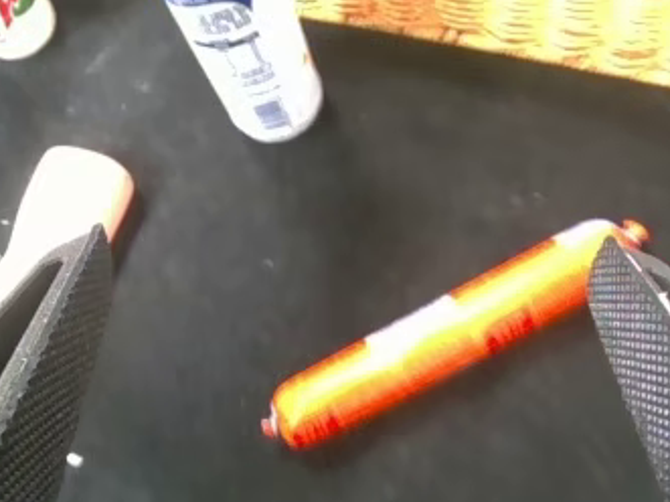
<question>Please compare the surface at (288, 3) and the surface at (128, 21) and say which is nearer to the camera.</question>
<answer>surface at (288, 3)</answer>
<question>Find which of the surface at (23, 124) and the orange-red sausage stick located at (448, 330) lies farther from the camera.</question>
<answer>surface at (23, 124)</answer>
<question>How far do you reckon the orange-red sausage stick located at (448, 330) is from the surface at (169, 264)? Use cm.</question>
<answer>15.1</answer>
<question>Which is farther away in this picture, the surface at (229, 225) or the surface at (575, 332)?</question>
<answer>surface at (229, 225)</answer>
